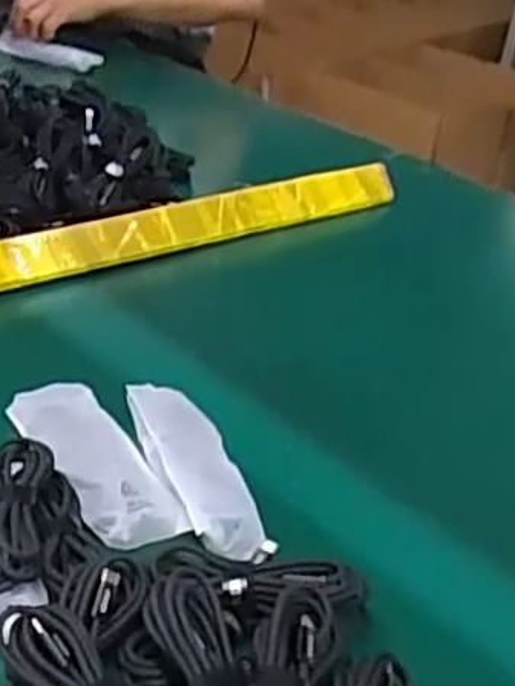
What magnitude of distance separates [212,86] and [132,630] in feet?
3.331

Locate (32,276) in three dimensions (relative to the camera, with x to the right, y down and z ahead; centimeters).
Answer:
(-18.5, -5.4, 80.1)

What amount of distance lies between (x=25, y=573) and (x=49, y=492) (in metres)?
0.080

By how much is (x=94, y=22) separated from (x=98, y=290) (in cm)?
71.4

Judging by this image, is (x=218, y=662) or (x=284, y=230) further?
(x=284, y=230)

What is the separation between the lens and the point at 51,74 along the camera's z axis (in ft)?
4.234

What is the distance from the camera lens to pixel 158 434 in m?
0.593

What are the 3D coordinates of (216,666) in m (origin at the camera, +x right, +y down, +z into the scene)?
(-0.018, 0.143, 0.420)

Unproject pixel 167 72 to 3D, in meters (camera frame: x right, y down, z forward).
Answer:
(-0.122, -0.352, 1.340)

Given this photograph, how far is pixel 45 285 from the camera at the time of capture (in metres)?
0.803

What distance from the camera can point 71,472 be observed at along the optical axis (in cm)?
56.3

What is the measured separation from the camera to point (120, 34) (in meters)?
1.454

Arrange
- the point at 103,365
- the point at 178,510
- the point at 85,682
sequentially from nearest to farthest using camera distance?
the point at 85,682
the point at 178,510
the point at 103,365

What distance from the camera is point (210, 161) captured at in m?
1.382

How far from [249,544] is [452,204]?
585mm

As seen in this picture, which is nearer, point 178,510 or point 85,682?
point 85,682

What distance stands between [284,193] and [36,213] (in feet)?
0.810

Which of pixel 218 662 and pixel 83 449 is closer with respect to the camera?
pixel 218 662

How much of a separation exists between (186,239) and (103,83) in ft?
1.692

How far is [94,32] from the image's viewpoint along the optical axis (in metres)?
1.402

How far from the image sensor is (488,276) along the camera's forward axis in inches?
37.29

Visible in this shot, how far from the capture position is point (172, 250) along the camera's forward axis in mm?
878

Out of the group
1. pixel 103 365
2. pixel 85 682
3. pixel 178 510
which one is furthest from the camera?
pixel 103 365
